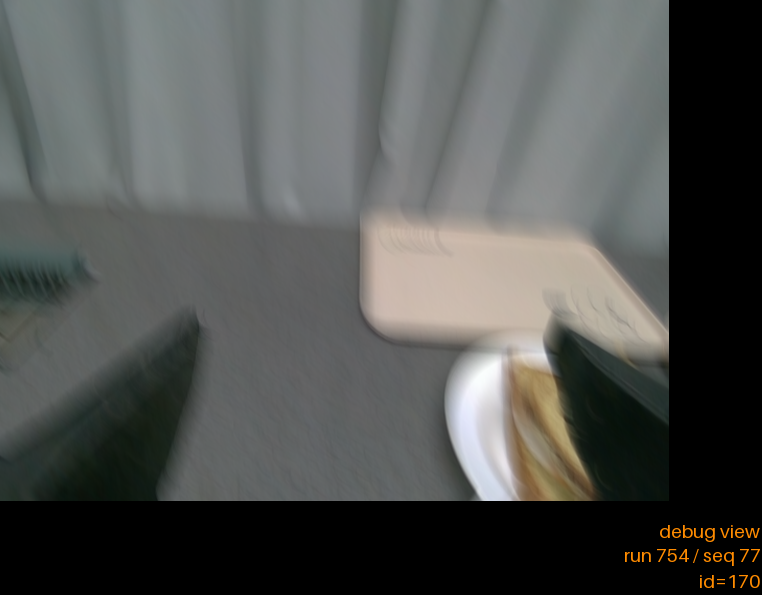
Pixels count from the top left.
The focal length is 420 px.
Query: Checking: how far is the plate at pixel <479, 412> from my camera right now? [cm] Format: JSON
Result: {"answer_cm": 38.4}
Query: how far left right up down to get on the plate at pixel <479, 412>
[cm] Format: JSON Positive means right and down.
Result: {"right_cm": 12.6, "down_cm": 24.8}
